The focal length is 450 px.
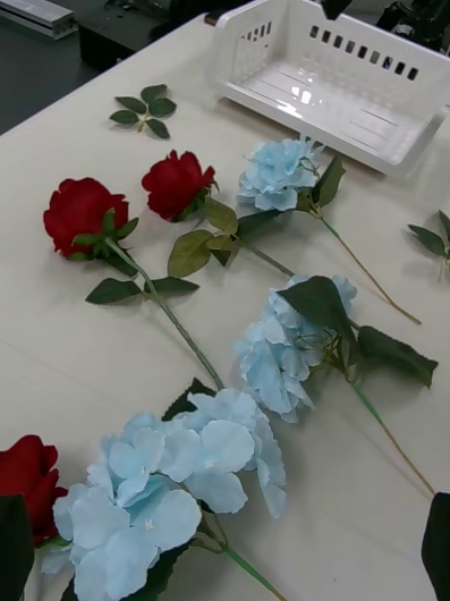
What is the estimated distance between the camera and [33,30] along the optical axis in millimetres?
2330

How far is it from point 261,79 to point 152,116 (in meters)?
0.242

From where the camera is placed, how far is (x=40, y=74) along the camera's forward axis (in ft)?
6.895

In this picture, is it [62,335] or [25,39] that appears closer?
[62,335]

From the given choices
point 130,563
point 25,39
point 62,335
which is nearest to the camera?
point 130,563

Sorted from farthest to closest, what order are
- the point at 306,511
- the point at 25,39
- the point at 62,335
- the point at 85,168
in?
the point at 25,39, the point at 85,168, the point at 62,335, the point at 306,511

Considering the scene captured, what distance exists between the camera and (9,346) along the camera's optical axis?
0.411 metres

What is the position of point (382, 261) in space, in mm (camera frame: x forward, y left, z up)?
(566, -202, 50)

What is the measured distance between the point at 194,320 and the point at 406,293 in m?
0.266

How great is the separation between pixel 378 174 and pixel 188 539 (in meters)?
0.605

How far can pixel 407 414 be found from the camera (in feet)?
1.438

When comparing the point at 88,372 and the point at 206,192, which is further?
the point at 206,192

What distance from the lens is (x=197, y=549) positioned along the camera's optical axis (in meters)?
0.339

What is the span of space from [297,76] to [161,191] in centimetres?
47.9

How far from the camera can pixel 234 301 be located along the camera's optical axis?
487 mm

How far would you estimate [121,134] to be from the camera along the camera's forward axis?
636mm

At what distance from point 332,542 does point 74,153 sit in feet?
1.770

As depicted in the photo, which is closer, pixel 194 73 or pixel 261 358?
pixel 261 358

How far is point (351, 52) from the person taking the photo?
799 mm

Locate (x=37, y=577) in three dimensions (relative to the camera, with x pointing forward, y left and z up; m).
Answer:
(0.312, 0.130, -0.192)

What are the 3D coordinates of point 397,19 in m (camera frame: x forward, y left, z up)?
(1.077, -0.431, 0.704)

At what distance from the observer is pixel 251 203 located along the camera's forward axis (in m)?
0.583

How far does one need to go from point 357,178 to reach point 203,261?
31.1cm
